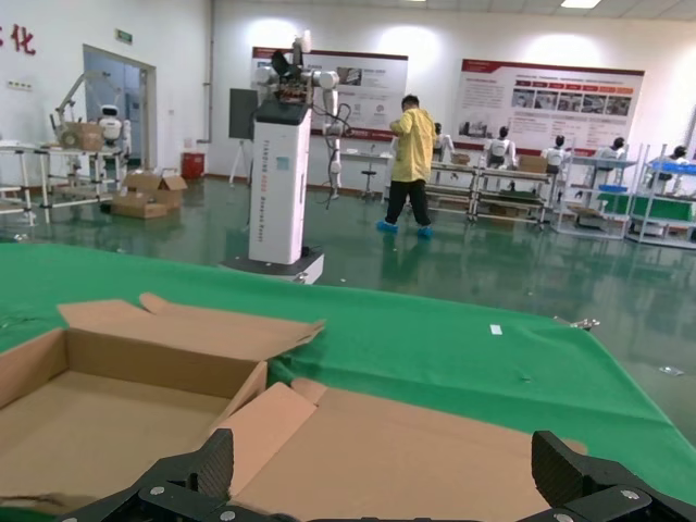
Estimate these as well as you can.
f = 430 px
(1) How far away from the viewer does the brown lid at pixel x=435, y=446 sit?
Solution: 415 mm
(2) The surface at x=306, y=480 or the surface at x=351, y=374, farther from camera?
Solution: the surface at x=351, y=374
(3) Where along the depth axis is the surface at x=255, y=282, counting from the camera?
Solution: 834 mm
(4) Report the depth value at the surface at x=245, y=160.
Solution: 6944 mm
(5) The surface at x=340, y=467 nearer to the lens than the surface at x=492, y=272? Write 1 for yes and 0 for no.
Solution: 1
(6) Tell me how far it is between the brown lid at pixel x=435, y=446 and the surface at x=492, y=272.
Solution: 3638 mm
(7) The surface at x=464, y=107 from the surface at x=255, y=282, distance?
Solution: 6301 mm
